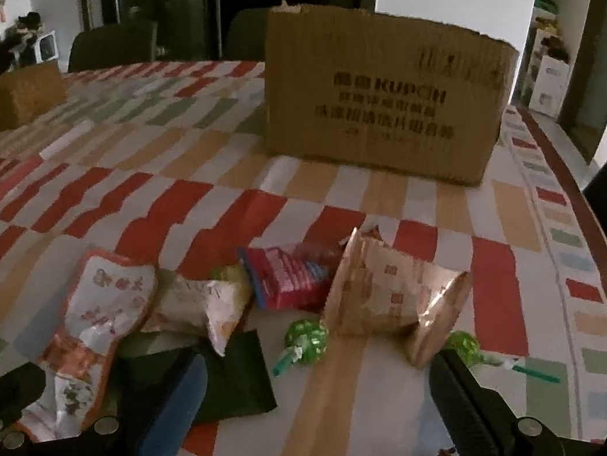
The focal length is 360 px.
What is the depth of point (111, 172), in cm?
34.7
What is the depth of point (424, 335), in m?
0.20
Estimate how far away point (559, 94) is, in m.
2.60
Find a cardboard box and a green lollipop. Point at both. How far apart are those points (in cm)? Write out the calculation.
Cardboard box: at (359, 86), depth ≈ 29.9 cm
Green lollipop: at (304, 340), depth ≈ 19.3 cm
Gap in the image plane ≈ 20.5 cm
Depth gap = 29.9 − 19.3 = 10.6 cm
Total distance = √(gap in the image plane² + depth gap²) = √(20.5² + 10.6²) = 23.1 cm
